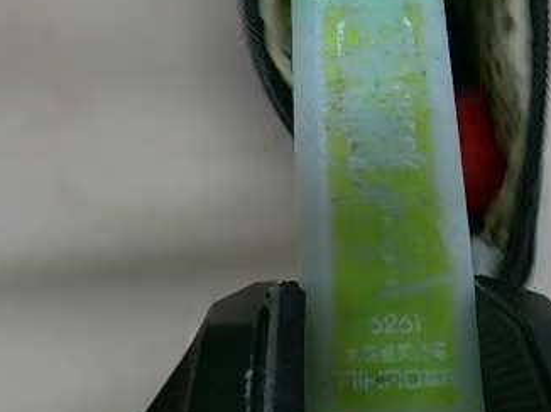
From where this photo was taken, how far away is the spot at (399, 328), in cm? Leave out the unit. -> 8.9
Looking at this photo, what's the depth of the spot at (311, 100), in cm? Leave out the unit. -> 10.3
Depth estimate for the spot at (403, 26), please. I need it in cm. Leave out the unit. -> 10.5
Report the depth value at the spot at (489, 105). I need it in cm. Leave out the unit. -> 13.9
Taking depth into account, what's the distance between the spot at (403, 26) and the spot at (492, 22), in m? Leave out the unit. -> 0.038
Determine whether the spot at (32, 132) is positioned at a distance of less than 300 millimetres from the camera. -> Yep.
